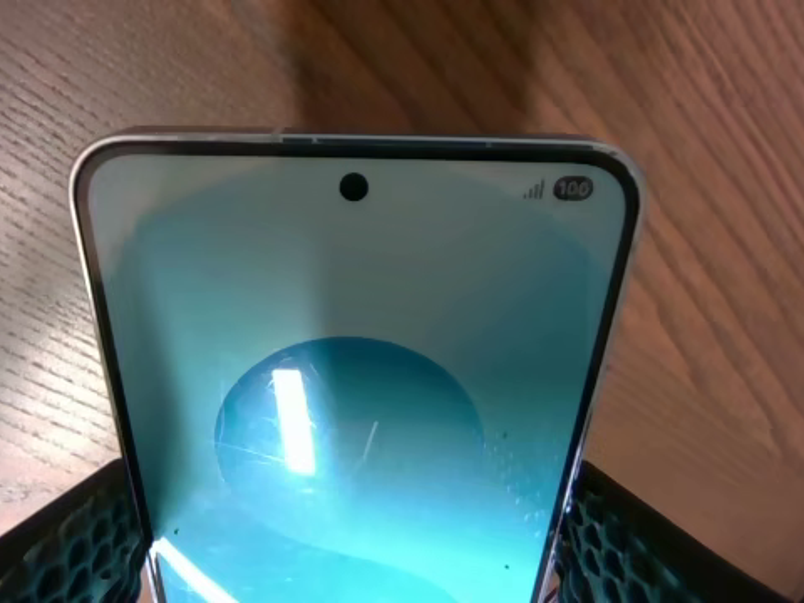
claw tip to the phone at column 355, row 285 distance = 0.043 meters
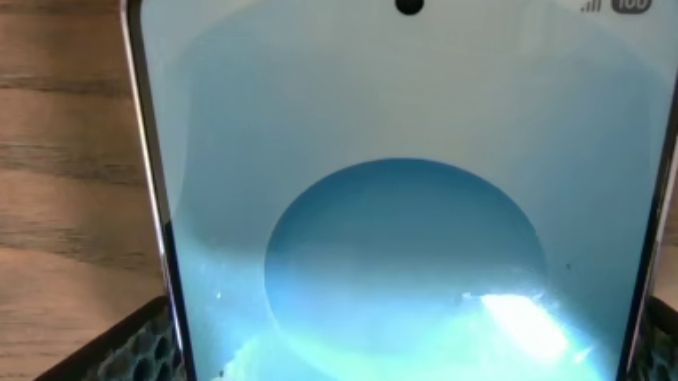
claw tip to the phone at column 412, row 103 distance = 0.044 meters
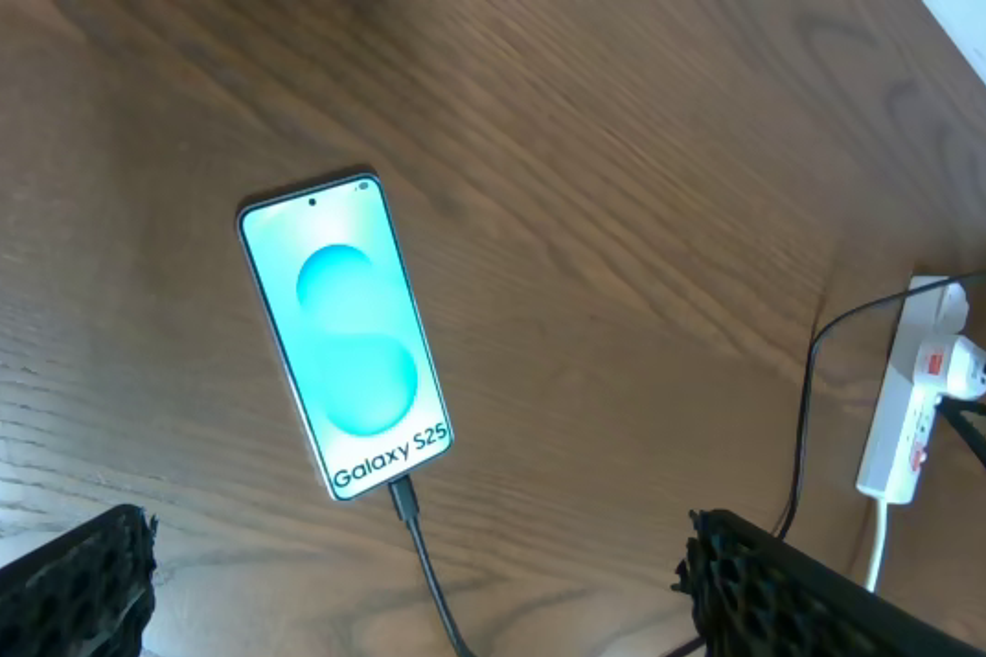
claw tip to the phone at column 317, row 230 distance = 0.194 meters
